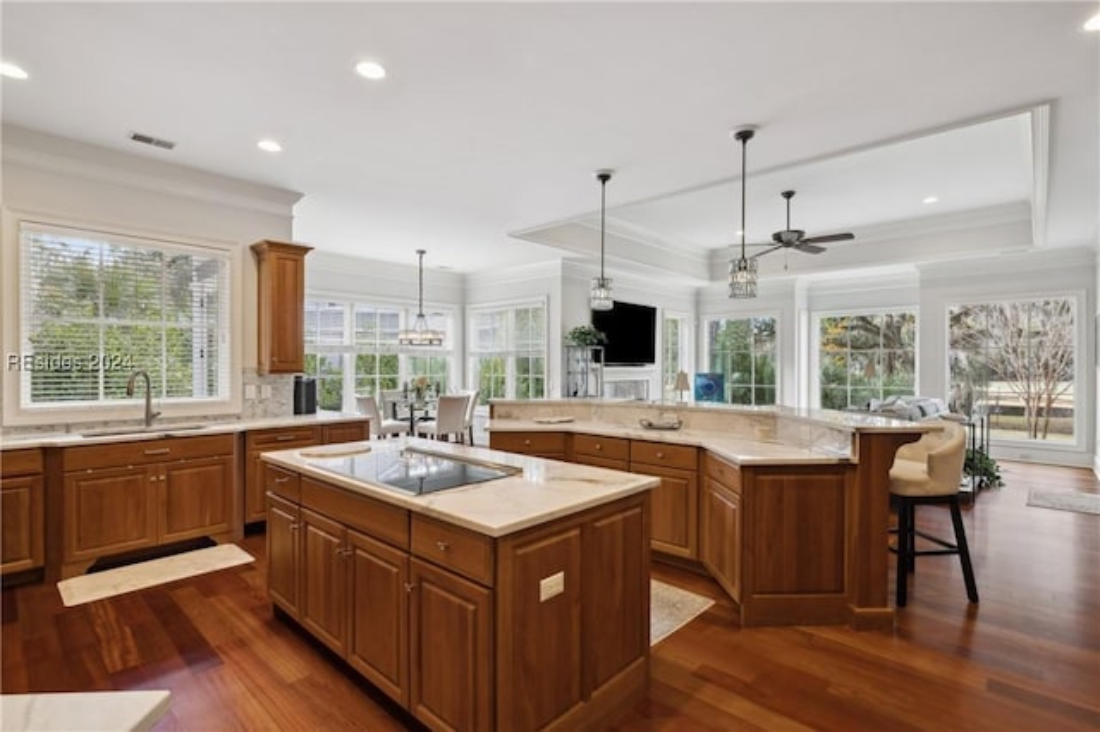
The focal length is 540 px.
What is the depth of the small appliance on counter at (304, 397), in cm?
492.6
